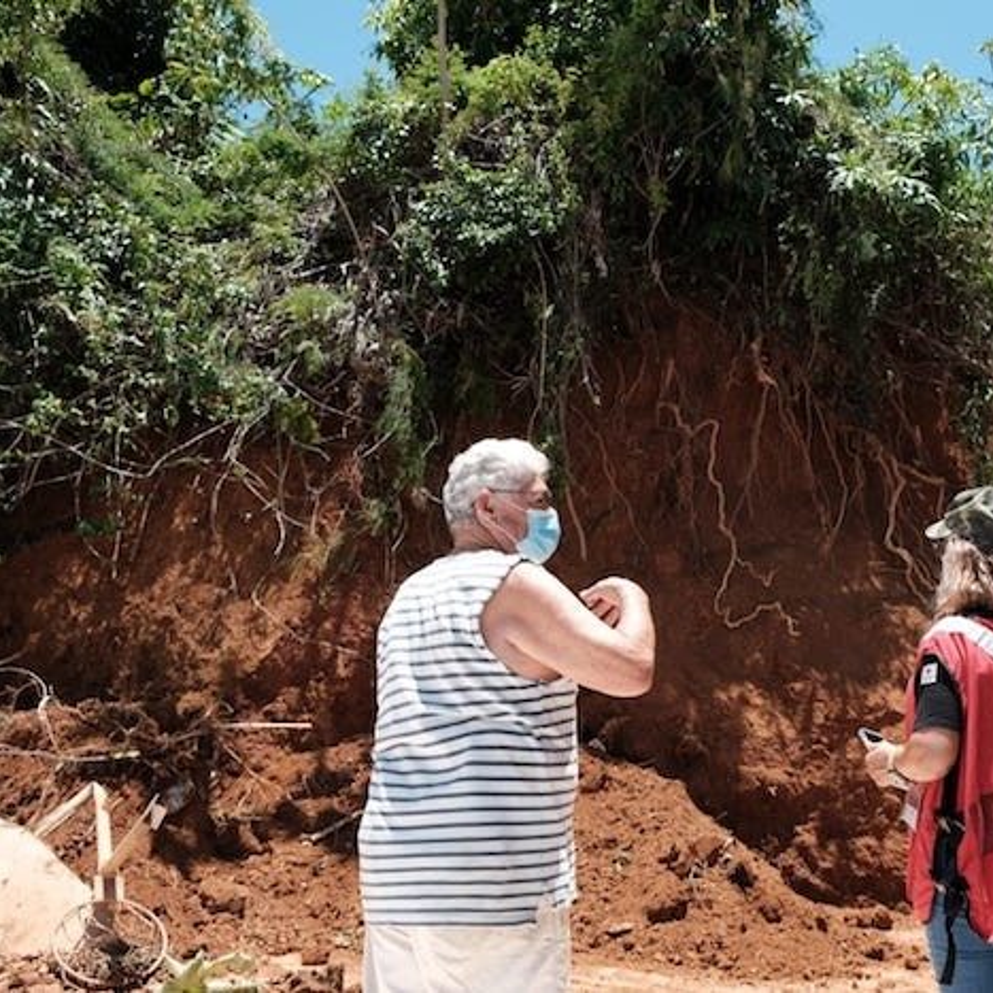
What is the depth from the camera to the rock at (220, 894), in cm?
811.7
